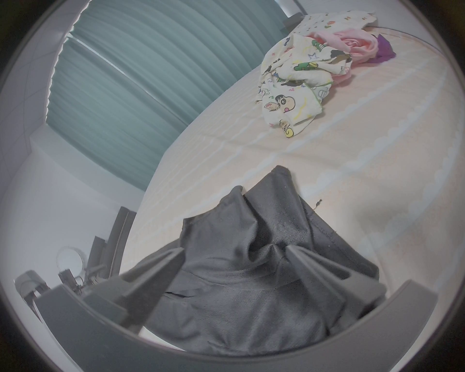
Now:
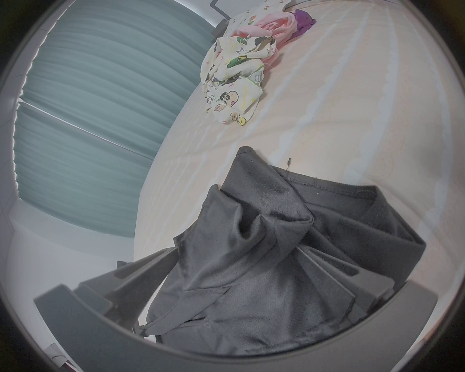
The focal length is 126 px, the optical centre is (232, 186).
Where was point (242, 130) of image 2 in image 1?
[286, 142]
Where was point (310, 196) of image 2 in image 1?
[321, 245]
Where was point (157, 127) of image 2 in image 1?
[200, 97]
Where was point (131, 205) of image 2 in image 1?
[152, 161]
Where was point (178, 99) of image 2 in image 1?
[230, 76]
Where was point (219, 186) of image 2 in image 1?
[243, 190]
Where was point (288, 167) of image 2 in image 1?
[315, 208]
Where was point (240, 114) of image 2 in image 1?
[289, 125]
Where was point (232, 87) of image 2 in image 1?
[291, 92]
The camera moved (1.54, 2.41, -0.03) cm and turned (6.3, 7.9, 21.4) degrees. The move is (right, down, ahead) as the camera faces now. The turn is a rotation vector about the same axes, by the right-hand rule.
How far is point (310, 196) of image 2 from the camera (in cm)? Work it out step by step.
In image 1: (321, 245)
Lens distortion: too large to triangulate
Estimated depth ≈ 9.9 cm
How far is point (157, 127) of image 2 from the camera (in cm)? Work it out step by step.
In image 1: (200, 97)
Lens distortion: too large to triangulate
Estimated depth ≈ 123.8 cm
